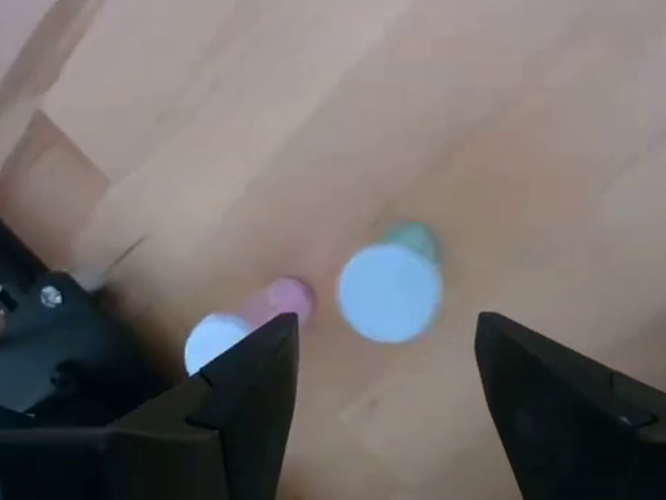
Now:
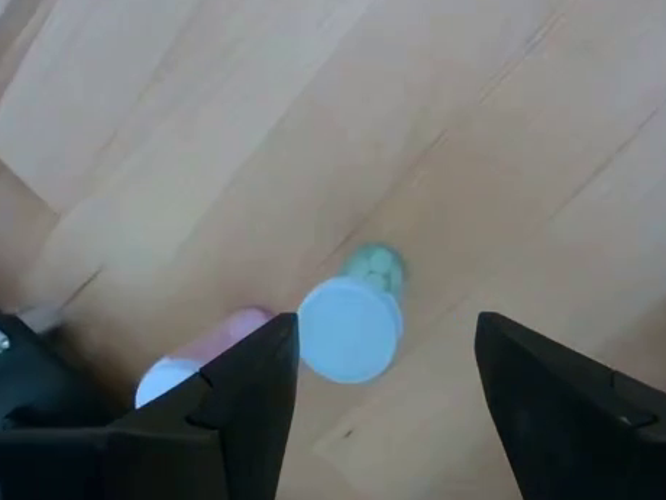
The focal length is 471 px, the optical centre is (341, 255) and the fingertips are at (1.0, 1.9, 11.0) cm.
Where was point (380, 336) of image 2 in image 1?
[419, 298]
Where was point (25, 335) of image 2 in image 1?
[75, 292]
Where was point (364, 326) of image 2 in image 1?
[404, 288]
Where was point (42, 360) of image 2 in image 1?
[91, 316]
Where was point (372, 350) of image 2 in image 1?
[411, 310]
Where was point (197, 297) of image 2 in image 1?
[239, 264]
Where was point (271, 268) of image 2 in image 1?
[308, 241]
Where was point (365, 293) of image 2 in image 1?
[408, 257]
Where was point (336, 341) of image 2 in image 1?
[377, 300]
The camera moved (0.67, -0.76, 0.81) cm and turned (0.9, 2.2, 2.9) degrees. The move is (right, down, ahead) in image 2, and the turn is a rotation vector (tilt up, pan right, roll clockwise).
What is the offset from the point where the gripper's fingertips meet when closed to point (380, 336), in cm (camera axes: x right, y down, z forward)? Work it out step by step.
In image 1: (419, 298)
Lens distortion: small
Without the rotation = (419, 298) rotated by (-0.9, -2.2, -2.9) degrees = (403, 302)
Disparity in y = 302 - 336 = -34 px
Pixels from centre = 302 - 255 = 47 px
Depth = (focal length × move down - pixels from centre × move ahead) / disparity = (471 × (-0.76) - 47 × 0.81) / (-34) = (-357.96 - 38.07) / (-34) = -396.03 / (-34) = 11.6 cm
Right of the camera = (x - centre x) × depth / focal length = (380 - 341) × 11.6 / 471 = 1.0 cm
Down from the camera = (y - centre y) × depth / focal length = (336 - 255) × 11.6 / 471 = 2.0 cm
From the fingertips = (right, down, depth) - fingertips = (1.0, 2.0, 11.6) - (1.0, 1.9, 11.0) = (0.0, 0.1, 0.6) cm
If I closed now, would that point be between the fingertips? maybe
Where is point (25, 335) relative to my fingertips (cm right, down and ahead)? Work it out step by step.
In image 1: (75, 292)
Lens distortion: small
Without the rotation = (75, 292) rotated by (-0.9, -2.2, -2.9) degrees = (53, 315)
Disparity in x = 53 - 25 = 28 px
Pixels from centre = 53 - 341 = -288 px
Depth = (focal length × move right - pixels from centre × move ahead) / disparity = (471 × 0.67 - (-288) × 0.81) / 28 = (315.57 - (-233.28)) / 28 = 548.85 / 28 = 19.6 cm
Right of the camera ≈ -13.4 cm
Down from the camera ≈ 3.4 cm
From the fingertips = (right, down, depth) - fingertips = (-13.4, 3.4, 19.6) - (1.0, 1.9, 11.0) = (-14.4, 1.5, 8.6) cm
If I closed now, would that point be between the fingertips? no
